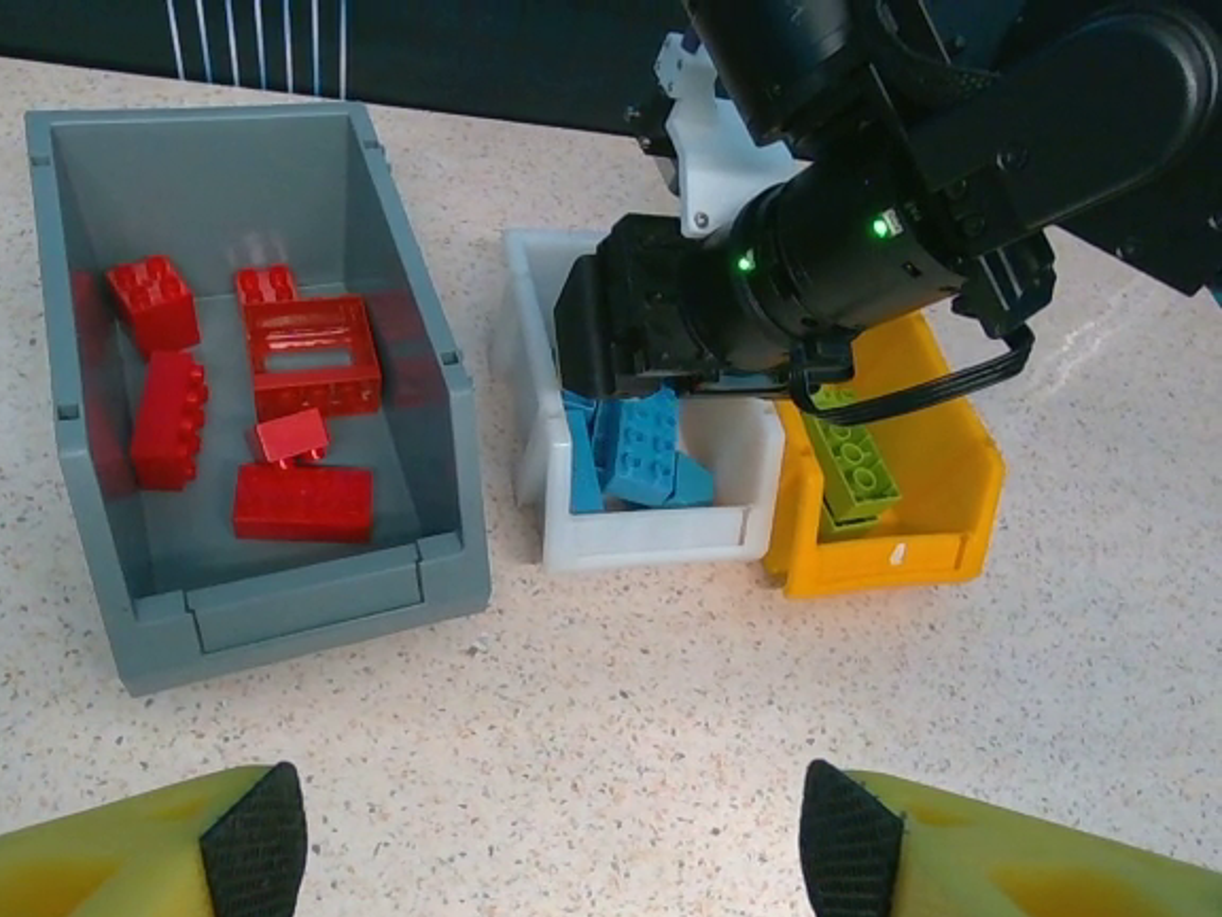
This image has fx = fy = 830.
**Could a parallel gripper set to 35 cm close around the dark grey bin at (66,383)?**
yes

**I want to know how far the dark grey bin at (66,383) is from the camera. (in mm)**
296 mm

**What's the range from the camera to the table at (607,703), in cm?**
39.9 cm

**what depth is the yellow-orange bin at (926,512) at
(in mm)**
470 mm

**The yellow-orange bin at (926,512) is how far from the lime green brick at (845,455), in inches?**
2.5 in

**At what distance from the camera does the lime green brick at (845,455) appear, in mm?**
453 mm

